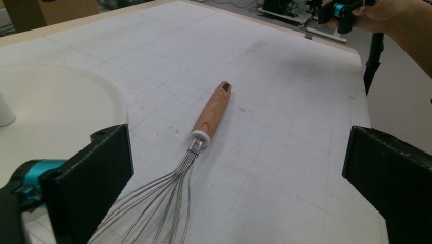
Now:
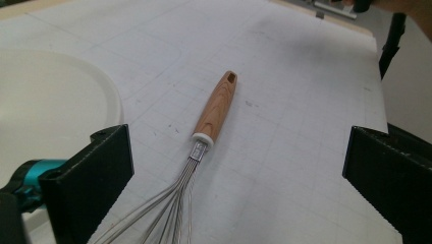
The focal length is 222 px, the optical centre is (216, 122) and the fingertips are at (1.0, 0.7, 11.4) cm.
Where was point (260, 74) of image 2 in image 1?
[253, 85]
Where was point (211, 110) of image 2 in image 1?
[207, 112]
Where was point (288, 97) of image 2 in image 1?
[279, 104]
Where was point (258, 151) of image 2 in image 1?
[251, 149]
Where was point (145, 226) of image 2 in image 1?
[146, 208]
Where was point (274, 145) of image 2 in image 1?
[266, 144]
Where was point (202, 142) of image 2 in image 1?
[200, 138]
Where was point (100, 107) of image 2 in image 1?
[108, 112]
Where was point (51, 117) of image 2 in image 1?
[63, 120]
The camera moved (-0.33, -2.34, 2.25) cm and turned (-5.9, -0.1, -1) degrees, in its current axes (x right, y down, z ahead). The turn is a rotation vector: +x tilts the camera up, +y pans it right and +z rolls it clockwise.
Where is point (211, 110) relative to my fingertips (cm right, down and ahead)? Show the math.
In image 1: (207, 112)
Lens distortion: small
Without the rotation = (207, 112) rotated by (5.9, 0.1, 1) degrees = (208, 89)
Shift in y = 89 − 110 = -21 px
Pixels from centre = 89 − 122 = -33 px
Depth = (focal length × move down − pixels from centre × move ahead) ÷ shift = (222 × (-2.34) − (-33) × 2.25) ÷ (-21) = (-519.48 − (-74.25)) ÷ (-21) = -445.23 ÷ (-21) = 21.2 cm
Right of the camera = (x − centre x) × depth ÷ focal length = (211 − 216) × 21.2 ÷ 222 = -0.5 cm
Down from the camera = (y − centre y) × depth ÷ focal length = (110 − 122) × 21.2 ÷ 222 = -1.1 cm
Offset = (right, down, depth) − fingertips = (-0.5, -1.1, 21.2) − (1.0, 0.7, 11.4) = (-1.5, -1.8, 9.8) cm
Between the fingers? no
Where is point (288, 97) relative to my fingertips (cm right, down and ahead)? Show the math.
In image 1: (279, 104)
Lens distortion: small
Without the rotation = (279, 104) rotated by (5.9, 0.1, 1) degrees = (281, 82)
Shift in y = 82 − 97 = -15 px
Pixels from centre = 82 − 122 = -40 px
Depth = (focal length × move down − pixels from centre × move ahead) ÷ shift = (222 × (-2.34) − (-40) × 2.25) ÷ (-15) = (-519.48 − (-90)) ÷ (-15) = -429.48 ÷ (-15) = 28.6 cm
Right of the camera = (x − centre x) × depth ÷ focal length = (288 − 216) × 28.6 ÷ 222 = 9.3 cm
Down from the camera = (y − centre y) × depth ÷ focal length = (97 − 122) × 28.6 ÷ 222 = -3.2 cm
Offset = (right, down, depth) − fingertips = (9.3, -3.2, 28.6) − (1.0, 0.7, 11.4) = (8.3, -3.9, 17.2) cm
Between the fingers? no
